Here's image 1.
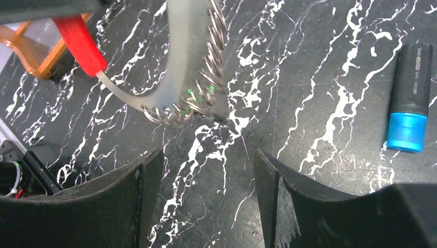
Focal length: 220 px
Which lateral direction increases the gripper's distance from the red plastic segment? Right.
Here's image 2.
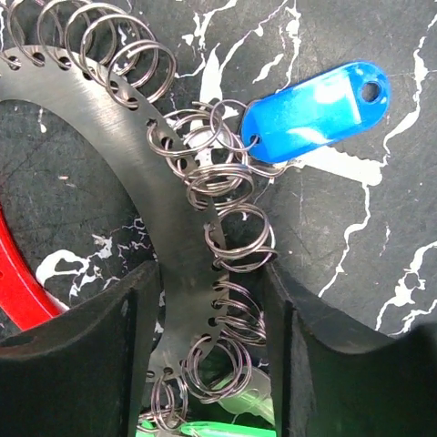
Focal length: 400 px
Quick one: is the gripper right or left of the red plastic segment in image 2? Right.
